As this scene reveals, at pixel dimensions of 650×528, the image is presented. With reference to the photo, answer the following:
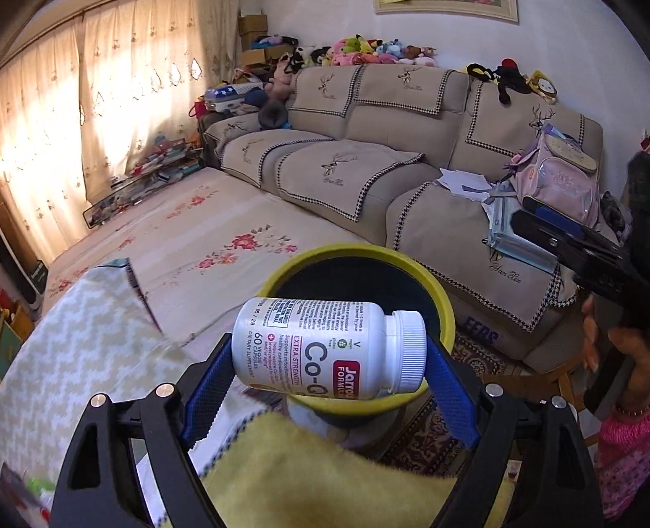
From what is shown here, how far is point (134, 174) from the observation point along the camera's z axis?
178.8 cm

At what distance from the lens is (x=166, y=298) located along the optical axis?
950 millimetres

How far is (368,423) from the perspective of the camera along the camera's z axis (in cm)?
39.2

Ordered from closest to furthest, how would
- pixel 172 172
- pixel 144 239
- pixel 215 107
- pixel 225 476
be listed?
pixel 225 476 → pixel 144 239 → pixel 215 107 → pixel 172 172

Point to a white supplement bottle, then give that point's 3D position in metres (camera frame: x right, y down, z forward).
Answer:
(328, 351), at (0.001, 0.033, 0.095)

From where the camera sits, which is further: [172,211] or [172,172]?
[172,172]

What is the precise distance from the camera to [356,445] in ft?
1.202

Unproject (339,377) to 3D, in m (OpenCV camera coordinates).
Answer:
(0.005, 0.044, 0.094)

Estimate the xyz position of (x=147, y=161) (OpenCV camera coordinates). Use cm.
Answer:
(-167.5, -98.6, 187.9)

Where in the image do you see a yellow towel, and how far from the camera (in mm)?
(320, 477), 128 mm

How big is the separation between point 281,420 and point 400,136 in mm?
1469

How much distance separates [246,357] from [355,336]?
0.149 feet

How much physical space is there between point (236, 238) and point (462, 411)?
1267mm

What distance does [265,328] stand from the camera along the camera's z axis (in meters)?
0.101

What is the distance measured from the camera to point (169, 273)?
3.483 feet

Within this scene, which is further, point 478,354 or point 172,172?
point 172,172

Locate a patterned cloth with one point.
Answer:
[76, 351]

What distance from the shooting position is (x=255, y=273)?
3.371 ft

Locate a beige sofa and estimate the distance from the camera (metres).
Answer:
(370, 120), 1.394 metres

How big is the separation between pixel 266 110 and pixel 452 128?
141.4cm

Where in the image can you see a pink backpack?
(559, 174)

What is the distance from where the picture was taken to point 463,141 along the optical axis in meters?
1.063

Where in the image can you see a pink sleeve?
(630, 435)
